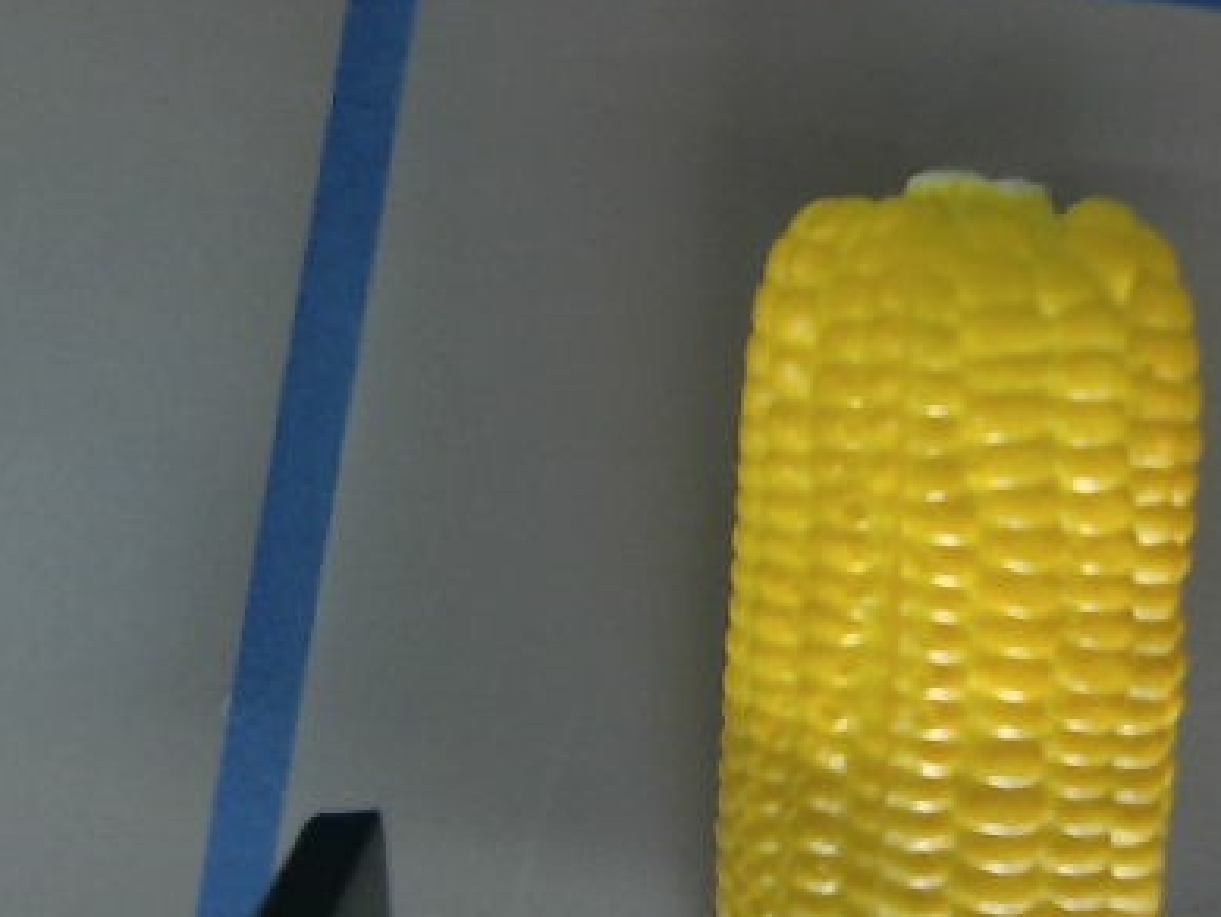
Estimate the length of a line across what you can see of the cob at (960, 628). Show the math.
Physical size: about 4.8 cm
Edges: (730, 614), (1184, 643)
Size in pixels = sqrt((1184 - 730)^2 + (643 - 614)^2) = 455 px
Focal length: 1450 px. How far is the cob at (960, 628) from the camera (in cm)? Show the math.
Distance = focal length * physical size / size in pixels = 1450 * 4.8 / 455 = 15.3 cm
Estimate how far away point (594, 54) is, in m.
0.20
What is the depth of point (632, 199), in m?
0.20
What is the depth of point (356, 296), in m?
0.20
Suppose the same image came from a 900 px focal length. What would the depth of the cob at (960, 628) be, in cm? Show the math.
Distance = focal length * physical size / size in pixels = 900 * 4.8 / 455 = 9.5 cm
